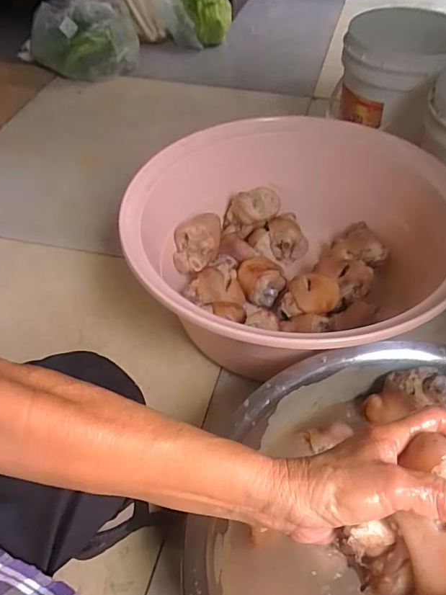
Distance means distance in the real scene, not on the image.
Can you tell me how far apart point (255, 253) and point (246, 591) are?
24.28 inches

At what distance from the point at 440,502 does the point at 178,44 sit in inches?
73.55

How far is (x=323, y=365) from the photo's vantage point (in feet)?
1.943

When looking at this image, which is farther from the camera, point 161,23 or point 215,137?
point 161,23

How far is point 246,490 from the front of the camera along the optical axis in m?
0.224

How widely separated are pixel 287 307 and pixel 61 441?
0.610m

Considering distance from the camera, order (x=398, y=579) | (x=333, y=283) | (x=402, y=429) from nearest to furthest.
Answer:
(x=398, y=579) < (x=402, y=429) < (x=333, y=283)

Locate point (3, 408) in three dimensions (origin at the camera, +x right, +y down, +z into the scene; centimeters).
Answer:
(-10.8, 5.6, 22.6)

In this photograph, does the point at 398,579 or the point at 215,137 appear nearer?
the point at 398,579

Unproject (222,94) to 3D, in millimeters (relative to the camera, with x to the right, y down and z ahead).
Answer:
(6, -587, 1534)

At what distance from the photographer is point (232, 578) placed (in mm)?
463

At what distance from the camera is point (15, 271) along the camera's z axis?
99.3 centimetres

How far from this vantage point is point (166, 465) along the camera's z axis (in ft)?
0.756

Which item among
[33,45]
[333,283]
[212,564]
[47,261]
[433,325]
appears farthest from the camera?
[33,45]

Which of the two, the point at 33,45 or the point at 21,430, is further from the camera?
the point at 33,45

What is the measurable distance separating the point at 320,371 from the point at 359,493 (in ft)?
1.264

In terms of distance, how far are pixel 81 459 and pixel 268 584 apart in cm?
35.9

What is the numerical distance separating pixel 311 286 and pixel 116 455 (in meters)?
0.635

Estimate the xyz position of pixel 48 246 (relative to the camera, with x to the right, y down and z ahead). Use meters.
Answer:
(-0.369, -0.095, 1.045)

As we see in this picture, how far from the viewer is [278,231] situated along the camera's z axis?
93.7 centimetres

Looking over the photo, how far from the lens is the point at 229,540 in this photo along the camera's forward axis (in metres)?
0.485

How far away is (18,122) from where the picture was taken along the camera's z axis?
1.503 m

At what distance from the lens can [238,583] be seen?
463 mm
